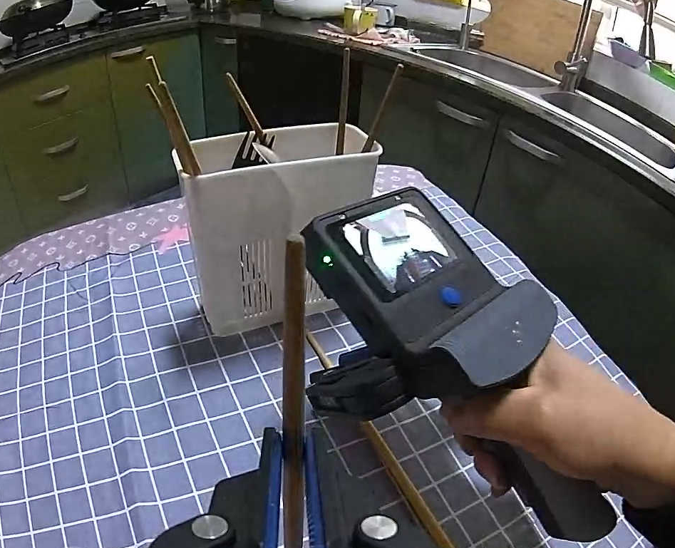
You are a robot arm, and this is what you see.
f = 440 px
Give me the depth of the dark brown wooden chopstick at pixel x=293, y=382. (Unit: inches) Approx. 4.5 inches
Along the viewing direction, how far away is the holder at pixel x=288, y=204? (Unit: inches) Approx. 12.0 inches
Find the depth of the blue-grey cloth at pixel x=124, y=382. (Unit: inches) Approx. 12.5 inches
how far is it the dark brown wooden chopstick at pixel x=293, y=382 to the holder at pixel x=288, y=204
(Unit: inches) Approx. 8.1 inches
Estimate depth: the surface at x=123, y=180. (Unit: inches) Approx. 66.1 inches
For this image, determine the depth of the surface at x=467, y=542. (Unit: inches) Approx. 9.8 inches
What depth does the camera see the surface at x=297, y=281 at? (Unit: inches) Approx. 4.5 inches
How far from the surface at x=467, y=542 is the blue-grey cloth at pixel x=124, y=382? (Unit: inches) Approx. 11.4 inches
